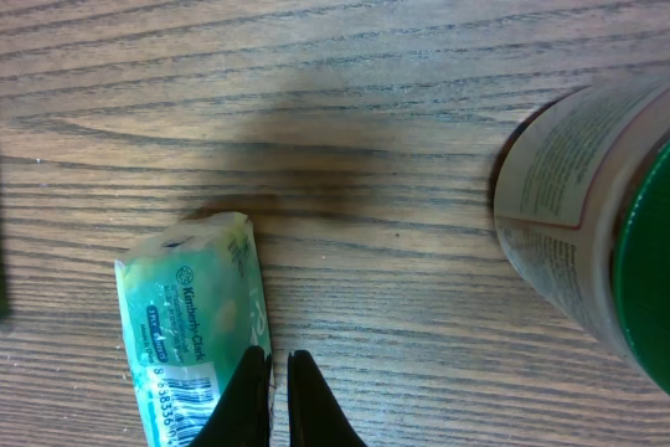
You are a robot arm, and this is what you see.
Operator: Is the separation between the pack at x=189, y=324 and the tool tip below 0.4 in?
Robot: no
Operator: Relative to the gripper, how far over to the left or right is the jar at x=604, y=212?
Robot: 5.6 cm to the right
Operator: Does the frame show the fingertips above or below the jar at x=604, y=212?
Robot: below
